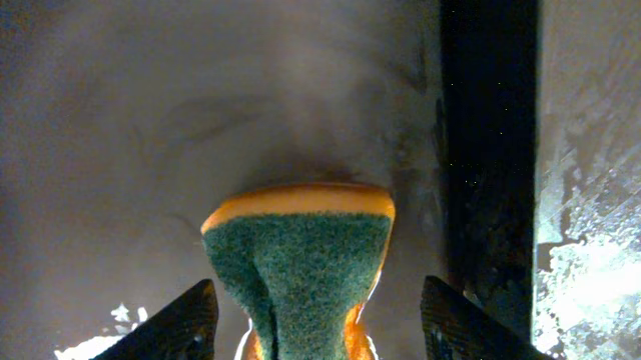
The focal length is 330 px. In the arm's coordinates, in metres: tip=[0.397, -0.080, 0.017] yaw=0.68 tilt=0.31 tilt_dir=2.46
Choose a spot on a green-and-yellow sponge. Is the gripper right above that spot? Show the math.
Green-and-yellow sponge: at (299, 261)
Where the gripper would land: (319, 290)
Error right in the picture ≈ -0.006 m
Error up in the picture ≈ 0.010 m
Picture right, in the arm's axes = (cos(yaw), sin(yaw)) = (cos(0.68), sin(0.68)) = (0.778, 0.629)
Picture up, in the arm's axes = (-sin(yaw), cos(yaw)) = (-0.629, 0.778)
Move = error right × picture right + error up × picture up = -0.006 × (0.778, 0.629) + 0.010 × (-0.629, 0.778) = (-0.011, 0.004) m
Target = tip + move = (0.397, -0.080) + (-0.011, 0.004) = (0.386, -0.076) m
Length of the move = √((-0.011)² + 0.004²) = 0.012 m
Lined up (within 0.02 m)? 0.012 < 0.02, so yes
